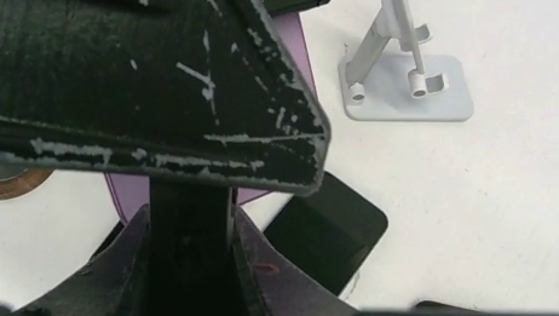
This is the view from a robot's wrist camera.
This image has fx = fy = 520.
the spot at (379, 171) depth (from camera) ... 439 mm
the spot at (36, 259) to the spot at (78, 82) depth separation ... 300 mm
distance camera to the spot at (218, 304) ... 109 mm
